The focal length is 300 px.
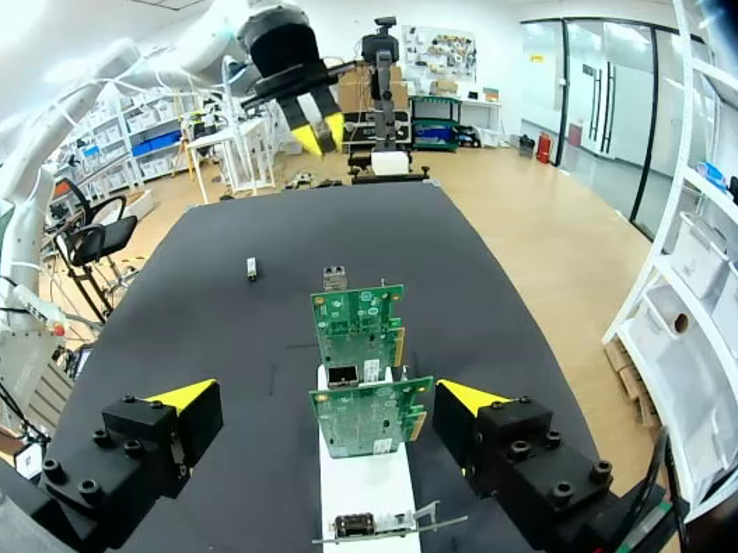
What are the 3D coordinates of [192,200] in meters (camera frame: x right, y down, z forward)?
(-1.844, -0.819, 2.652)

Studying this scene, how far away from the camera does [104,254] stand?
44.87 inches

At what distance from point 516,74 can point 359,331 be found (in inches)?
204.31

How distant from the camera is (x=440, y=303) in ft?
1.30

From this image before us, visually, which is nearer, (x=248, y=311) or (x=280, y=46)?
(x=280, y=46)

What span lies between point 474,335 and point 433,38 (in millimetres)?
4534

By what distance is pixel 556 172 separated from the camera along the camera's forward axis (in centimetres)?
326.5

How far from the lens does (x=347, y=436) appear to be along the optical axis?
0.18 m

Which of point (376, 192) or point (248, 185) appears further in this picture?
point (248, 185)

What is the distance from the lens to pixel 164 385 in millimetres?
282

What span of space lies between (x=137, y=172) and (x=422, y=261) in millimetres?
4667

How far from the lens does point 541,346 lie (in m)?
0.33

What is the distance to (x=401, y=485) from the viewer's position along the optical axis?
208mm

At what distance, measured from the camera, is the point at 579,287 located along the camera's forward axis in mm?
1527

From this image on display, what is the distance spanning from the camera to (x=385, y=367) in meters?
0.26

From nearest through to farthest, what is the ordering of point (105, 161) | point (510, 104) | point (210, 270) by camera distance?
point (210, 270)
point (105, 161)
point (510, 104)

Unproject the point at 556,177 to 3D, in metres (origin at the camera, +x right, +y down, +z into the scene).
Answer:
(2.471, -1.282, 3.125)

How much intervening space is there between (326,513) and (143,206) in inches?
136.79

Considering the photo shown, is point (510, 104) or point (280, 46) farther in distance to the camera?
point (510, 104)

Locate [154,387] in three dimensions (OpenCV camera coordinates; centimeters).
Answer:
(-26.3, 13.9, 27.7)

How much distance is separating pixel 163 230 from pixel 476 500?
113.72 inches

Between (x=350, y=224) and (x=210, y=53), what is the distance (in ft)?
1.30

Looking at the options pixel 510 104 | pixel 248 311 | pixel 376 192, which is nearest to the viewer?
pixel 248 311
